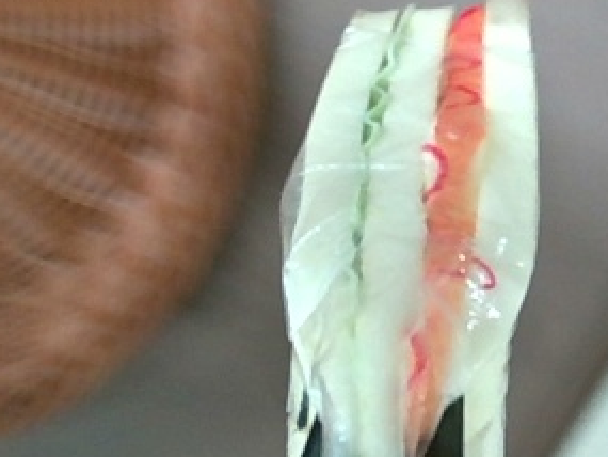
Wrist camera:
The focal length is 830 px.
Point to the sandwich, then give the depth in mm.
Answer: 408,229, 141mm
